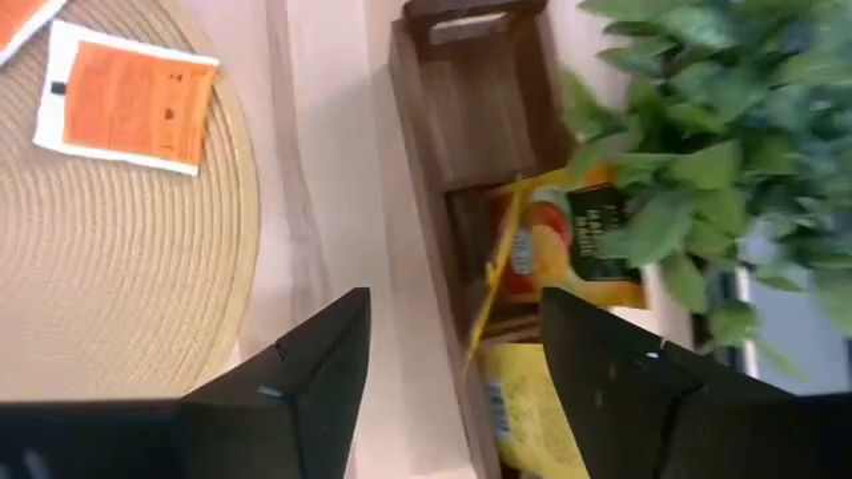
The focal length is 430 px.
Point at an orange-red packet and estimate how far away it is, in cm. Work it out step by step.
Location: (128, 88)
Endpoints: (45, 84), (207, 111)
Size in pixels = √((207 − 45)² + (111 − 84)²) = 164 px
True size ≈ 8.3 cm
Depth = focal length × true size / size in pixels = 430 × 8.3 / 164 = 21.8 cm
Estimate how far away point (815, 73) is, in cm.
12.5
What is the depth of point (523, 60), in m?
0.24
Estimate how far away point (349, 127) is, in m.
0.25
